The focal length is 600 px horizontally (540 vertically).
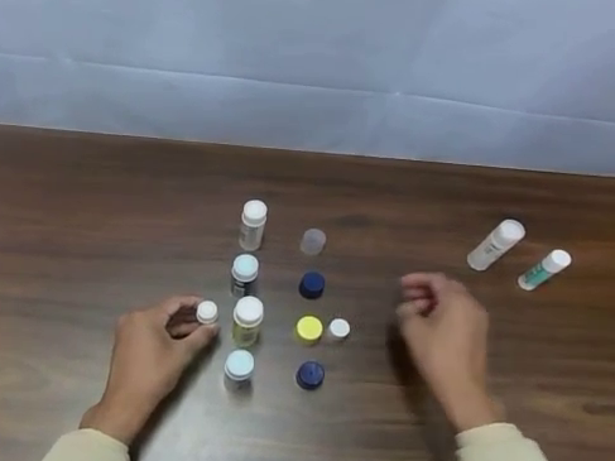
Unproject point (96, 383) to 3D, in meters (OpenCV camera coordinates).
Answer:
(-0.208, 0.166, 0.609)

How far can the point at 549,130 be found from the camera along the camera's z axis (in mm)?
718

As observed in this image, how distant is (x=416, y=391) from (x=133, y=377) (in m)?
0.28

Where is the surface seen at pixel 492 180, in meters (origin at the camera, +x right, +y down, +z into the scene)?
(0.248, -0.076, 0.824)

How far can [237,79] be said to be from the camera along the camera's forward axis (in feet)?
2.08

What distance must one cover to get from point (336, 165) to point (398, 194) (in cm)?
10.1

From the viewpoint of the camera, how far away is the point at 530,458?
0.49 metres

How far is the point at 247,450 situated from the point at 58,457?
6.98 inches

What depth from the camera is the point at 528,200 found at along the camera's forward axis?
0.80 m

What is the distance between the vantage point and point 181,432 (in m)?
0.60

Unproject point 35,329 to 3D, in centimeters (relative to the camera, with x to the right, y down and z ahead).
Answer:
(-27.9, 11.2, 62.2)

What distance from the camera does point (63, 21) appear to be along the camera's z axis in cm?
54.4

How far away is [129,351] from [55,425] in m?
0.13

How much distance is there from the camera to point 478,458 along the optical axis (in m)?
0.48

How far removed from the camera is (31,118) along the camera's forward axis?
71.9 cm

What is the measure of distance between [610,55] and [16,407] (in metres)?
0.68

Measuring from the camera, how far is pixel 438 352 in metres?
0.53
